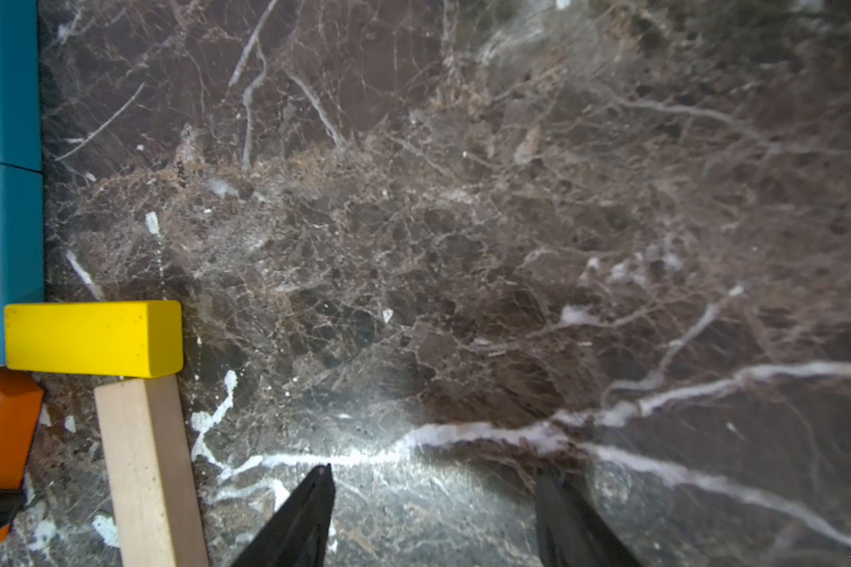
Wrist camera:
Input: In its own camera frame, must the tool tip rise or drop to point straight at the yellow block?
Options: down | up
Output: up
Input: The yellow block is to the right of the end effector, true?
Options: Yes | No
Output: No
Input: Teleop check — nudging the hand 3 inches forward, would it still be short of the yellow block?
Options: No | Yes
Output: No
